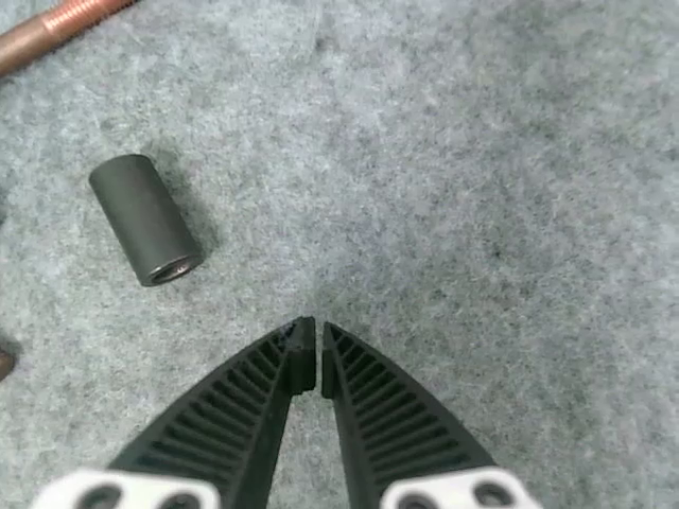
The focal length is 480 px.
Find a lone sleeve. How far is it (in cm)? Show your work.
Location: (144, 217)
Edge pixels: (116, 157), (176, 277)
Size in pixels = sqrt((176 - 116)**2 + (277 - 157)**2) = 134 px
True size ~ 3.7 cm
Distance = focal length * true size / size in pixels = 480 * 3.7 / 134 = 13.3 cm
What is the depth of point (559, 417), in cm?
13.3
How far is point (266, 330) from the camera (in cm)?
14.0
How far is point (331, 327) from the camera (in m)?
0.124
